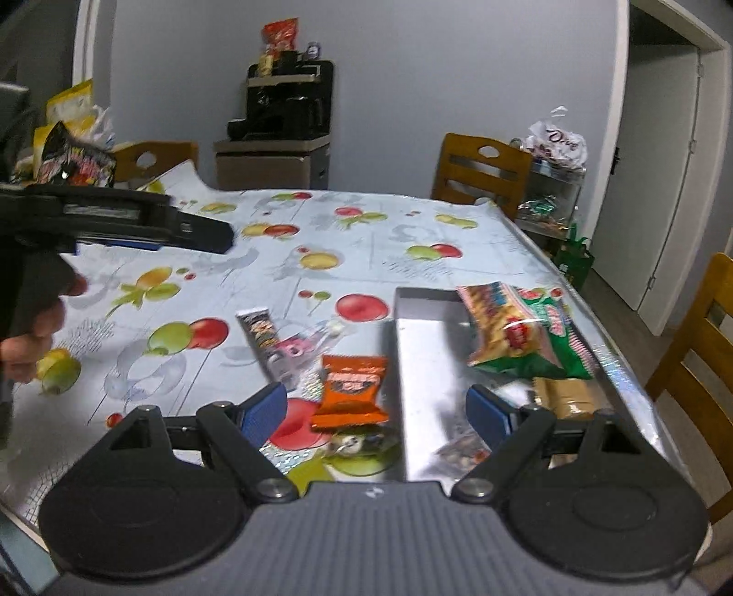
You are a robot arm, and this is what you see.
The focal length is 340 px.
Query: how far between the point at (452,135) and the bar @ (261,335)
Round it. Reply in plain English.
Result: Roughly 139 cm in a straight line.
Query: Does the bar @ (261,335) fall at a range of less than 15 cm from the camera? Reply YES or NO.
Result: NO.
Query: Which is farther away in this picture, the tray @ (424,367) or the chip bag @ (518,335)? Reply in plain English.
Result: The tray is more distant.
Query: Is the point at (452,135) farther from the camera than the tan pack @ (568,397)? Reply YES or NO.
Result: YES.
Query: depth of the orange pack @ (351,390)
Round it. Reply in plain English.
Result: Around 26 cm.
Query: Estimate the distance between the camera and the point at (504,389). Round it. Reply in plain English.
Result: I'd estimate 29 cm.
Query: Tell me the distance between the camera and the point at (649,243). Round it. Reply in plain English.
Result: Roughly 186 cm from the viewpoint.
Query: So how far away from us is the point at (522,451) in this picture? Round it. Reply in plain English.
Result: 7 cm or so.
